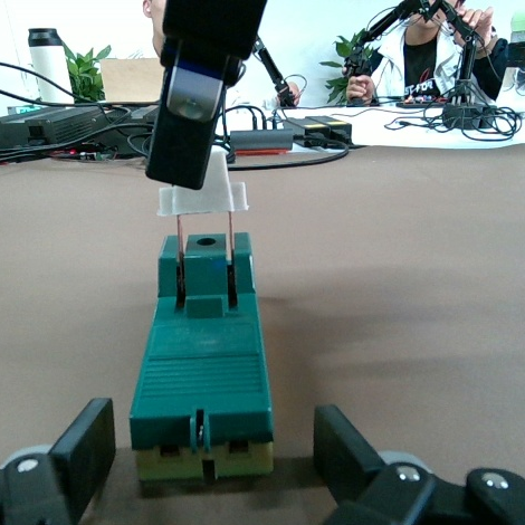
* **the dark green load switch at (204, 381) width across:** 0.043 metres
